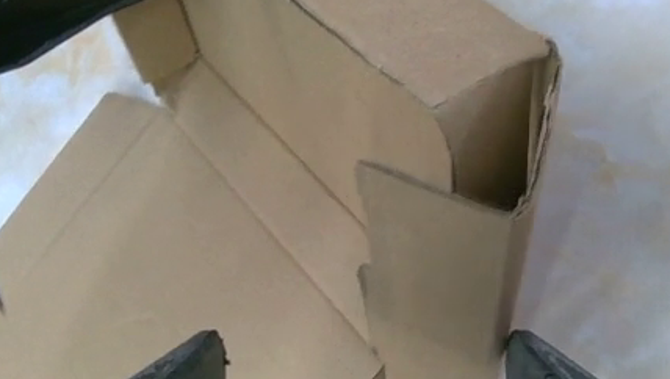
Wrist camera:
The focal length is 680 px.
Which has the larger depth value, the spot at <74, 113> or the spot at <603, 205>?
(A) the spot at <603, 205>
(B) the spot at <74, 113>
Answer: (B)
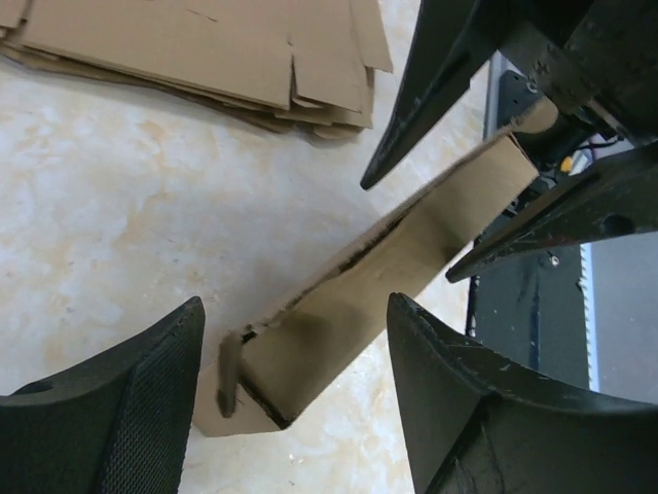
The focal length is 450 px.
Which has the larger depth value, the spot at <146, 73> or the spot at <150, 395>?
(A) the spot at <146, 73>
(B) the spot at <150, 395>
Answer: (A)
